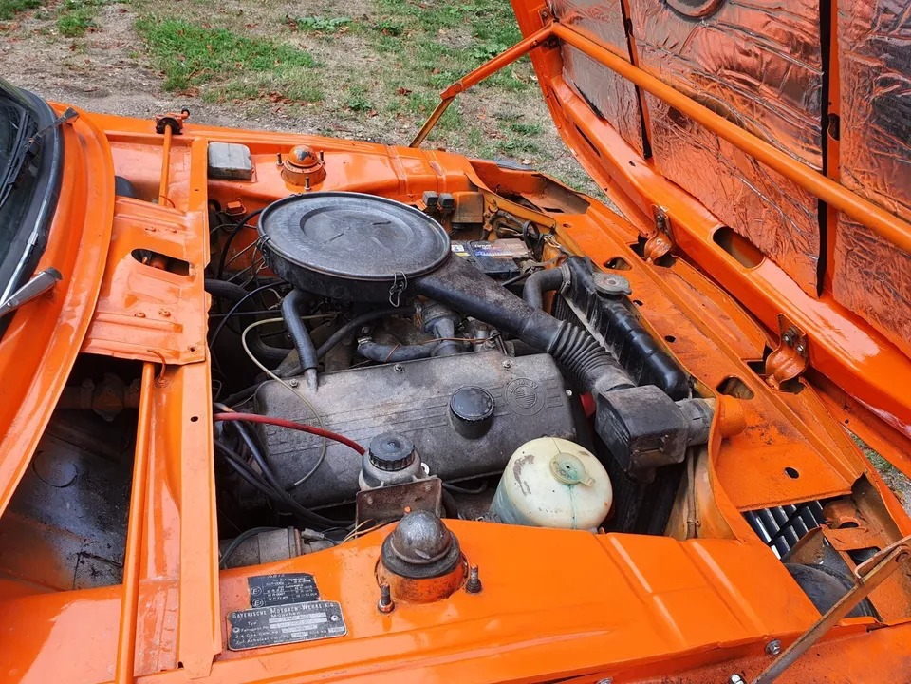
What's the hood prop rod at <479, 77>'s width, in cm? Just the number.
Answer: 2
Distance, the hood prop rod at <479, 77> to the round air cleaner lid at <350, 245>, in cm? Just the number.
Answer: 61
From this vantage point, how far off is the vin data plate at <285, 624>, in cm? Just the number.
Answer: 88
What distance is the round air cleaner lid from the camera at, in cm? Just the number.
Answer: 133
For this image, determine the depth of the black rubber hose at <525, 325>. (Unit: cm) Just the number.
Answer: 132
